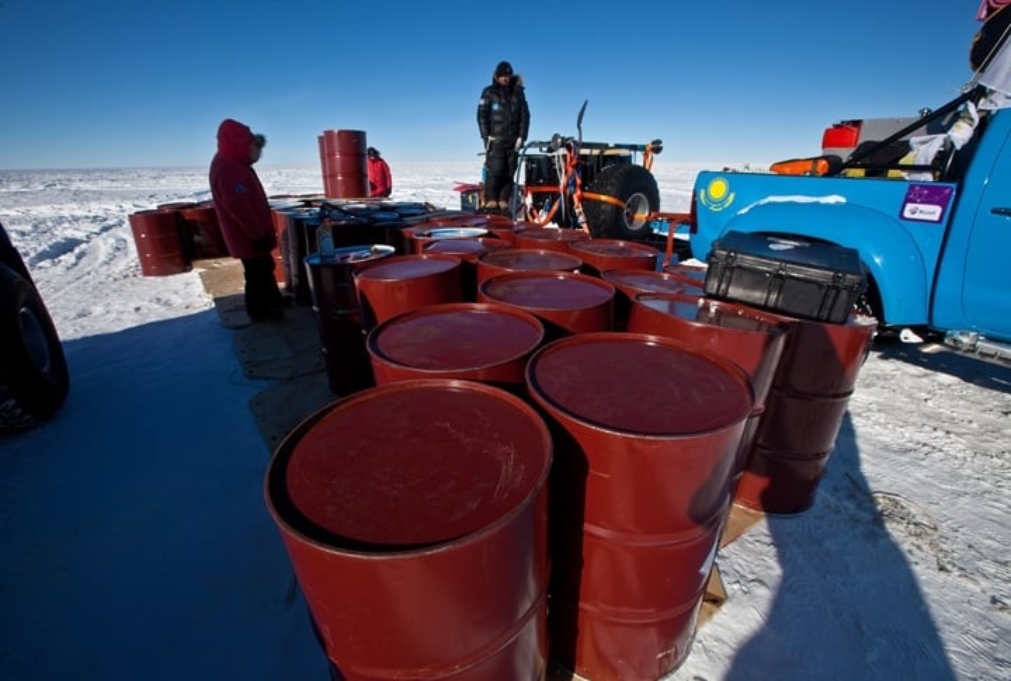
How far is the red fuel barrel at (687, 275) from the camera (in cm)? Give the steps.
Edges: (663, 270), (705, 277)
Actual size ≈ 34.0 cm
Size in pixels = √((705 − 663)² + (277 − 270)²) = 43 px
Focal length ≈ 440 px
Depth = focal length × actual size / size in pixels = 440 × 34.0 / 43 = 347.9 cm
